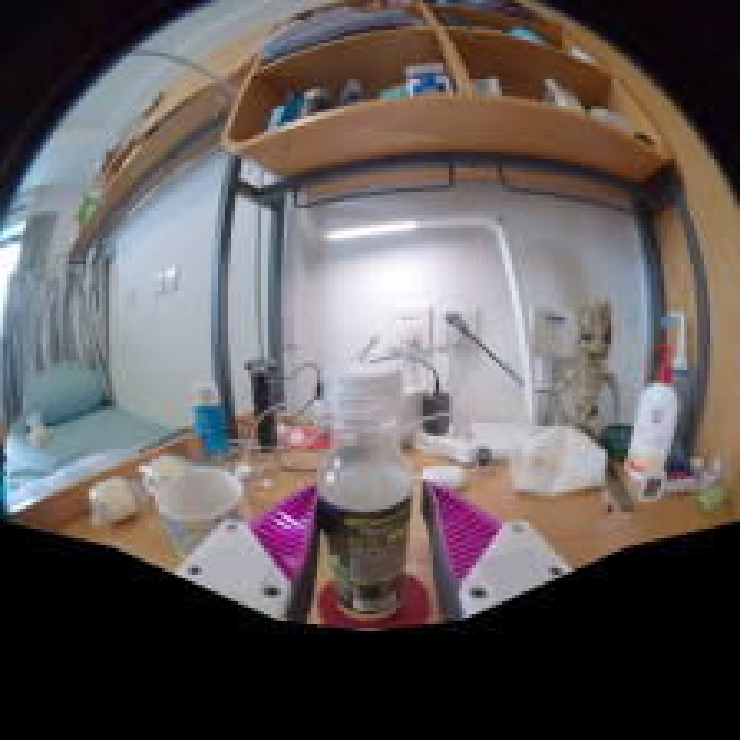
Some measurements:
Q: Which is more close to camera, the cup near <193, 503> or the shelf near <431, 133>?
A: cup
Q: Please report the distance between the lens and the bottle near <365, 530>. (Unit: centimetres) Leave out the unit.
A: 11.0
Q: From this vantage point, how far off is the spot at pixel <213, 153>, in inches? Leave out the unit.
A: 26.1
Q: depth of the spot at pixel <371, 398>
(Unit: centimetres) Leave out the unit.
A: 11.2
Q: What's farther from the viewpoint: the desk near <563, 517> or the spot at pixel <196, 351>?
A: spot at pixel <196, 351>
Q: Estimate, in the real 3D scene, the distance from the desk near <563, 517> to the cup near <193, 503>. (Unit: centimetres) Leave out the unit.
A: 39.5
